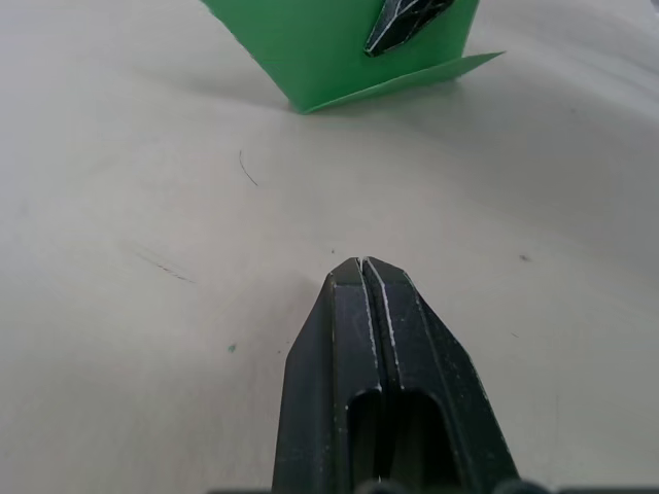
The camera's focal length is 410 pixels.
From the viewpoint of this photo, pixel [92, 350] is 0.10 m away.
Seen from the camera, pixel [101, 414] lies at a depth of 0.09 m.
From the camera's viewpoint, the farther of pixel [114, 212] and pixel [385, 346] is pixel [114, 212].
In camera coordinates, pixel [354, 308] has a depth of 0.07 m.
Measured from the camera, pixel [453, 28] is 0.19 m away.
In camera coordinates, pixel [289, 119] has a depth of 0.17 m.
